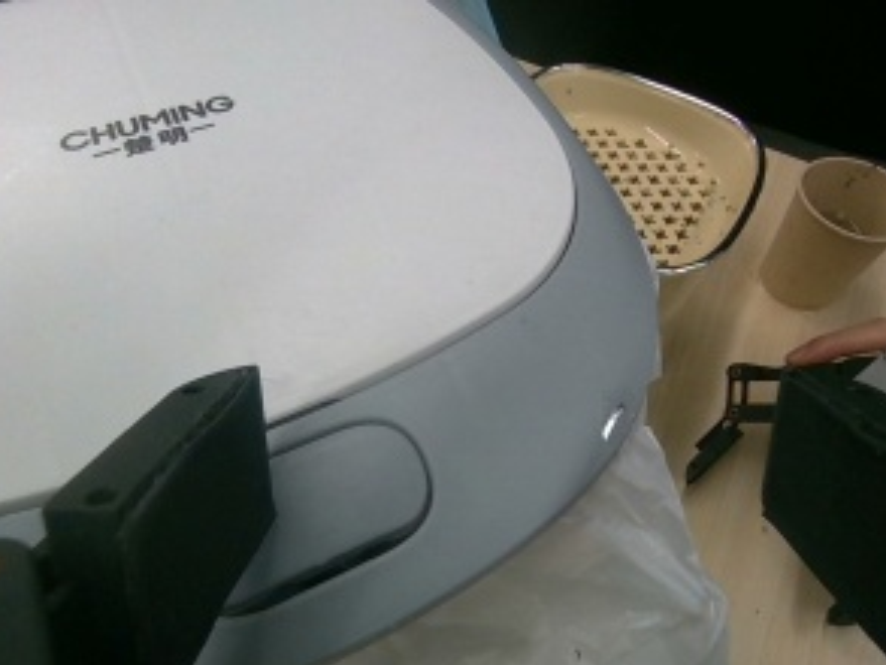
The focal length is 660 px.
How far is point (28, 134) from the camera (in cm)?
14.3
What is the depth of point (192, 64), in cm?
15.6
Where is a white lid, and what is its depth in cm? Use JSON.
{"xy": [46, 279], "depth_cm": 12.2}
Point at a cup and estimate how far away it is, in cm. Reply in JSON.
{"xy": [851, 210], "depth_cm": 44.2}
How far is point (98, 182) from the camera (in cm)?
13.5
